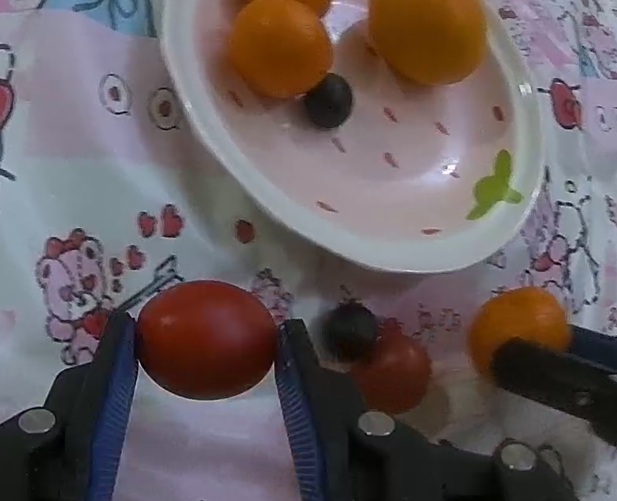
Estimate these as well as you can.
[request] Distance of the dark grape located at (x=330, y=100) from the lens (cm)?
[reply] 19.9 centimeters.
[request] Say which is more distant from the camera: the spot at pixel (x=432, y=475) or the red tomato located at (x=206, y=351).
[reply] The red tomato located at (x=206, y=351).
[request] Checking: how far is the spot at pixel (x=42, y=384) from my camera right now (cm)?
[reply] 13.4 centimeters.
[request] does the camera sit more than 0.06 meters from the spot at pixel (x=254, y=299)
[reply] Yep.
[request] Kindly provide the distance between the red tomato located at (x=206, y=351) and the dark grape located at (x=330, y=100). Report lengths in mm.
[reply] 129 millimeters.
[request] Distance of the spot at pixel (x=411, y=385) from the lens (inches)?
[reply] 7.0 inches.
